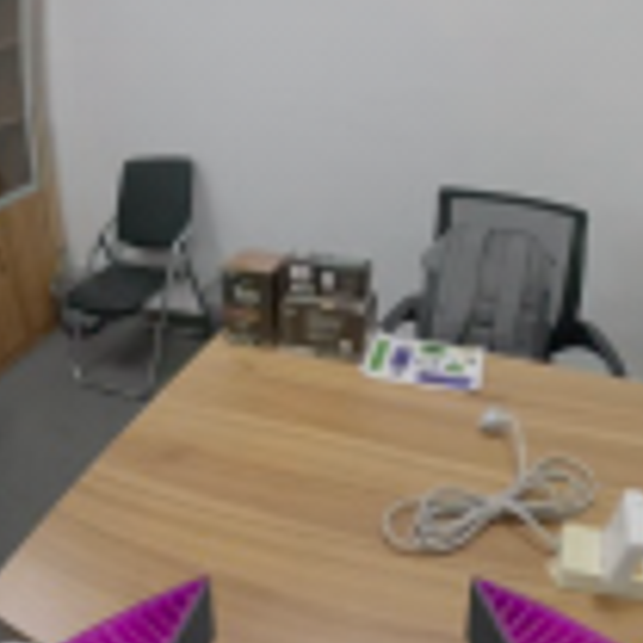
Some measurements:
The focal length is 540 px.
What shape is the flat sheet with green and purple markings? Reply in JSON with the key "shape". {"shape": "rectangle"}
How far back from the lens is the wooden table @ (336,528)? 23.2 inches
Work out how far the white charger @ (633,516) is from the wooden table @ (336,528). 13.0 inches
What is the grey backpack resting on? The grey backpack is on the black office chair with armrests.
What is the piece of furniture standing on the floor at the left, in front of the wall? A black folding chair
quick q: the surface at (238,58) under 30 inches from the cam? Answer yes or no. No
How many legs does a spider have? A spider has eight legs.
